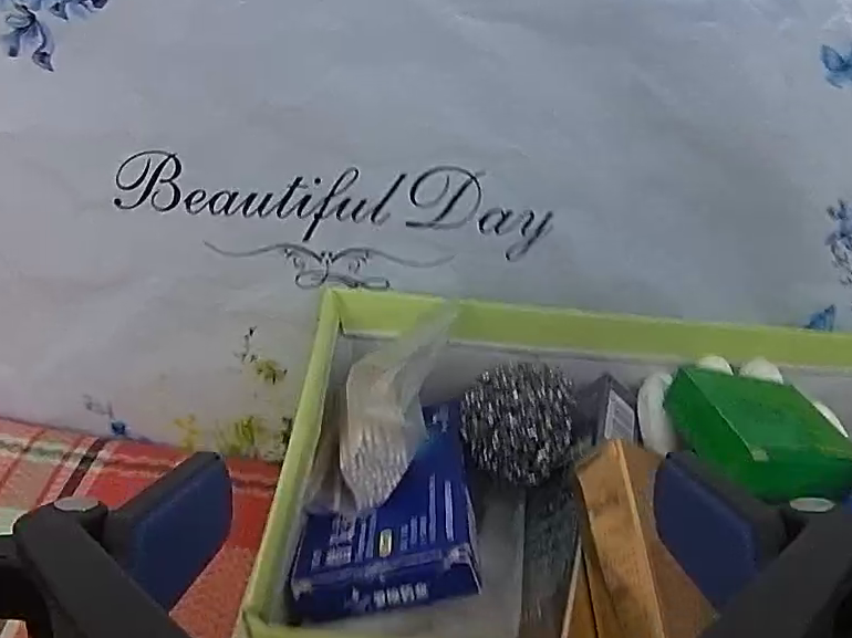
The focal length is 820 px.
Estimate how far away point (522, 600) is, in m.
0.254
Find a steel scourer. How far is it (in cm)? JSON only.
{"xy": [520, 428], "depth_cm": 28.7}
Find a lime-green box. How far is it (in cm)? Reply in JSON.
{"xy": [598, 328], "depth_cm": 33.4}
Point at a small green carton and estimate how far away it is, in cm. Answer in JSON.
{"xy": [764, 428], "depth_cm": 27.2}
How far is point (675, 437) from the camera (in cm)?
31.1
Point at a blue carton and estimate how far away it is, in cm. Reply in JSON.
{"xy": [393, 539], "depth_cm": 25.0}
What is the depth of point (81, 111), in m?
0.299
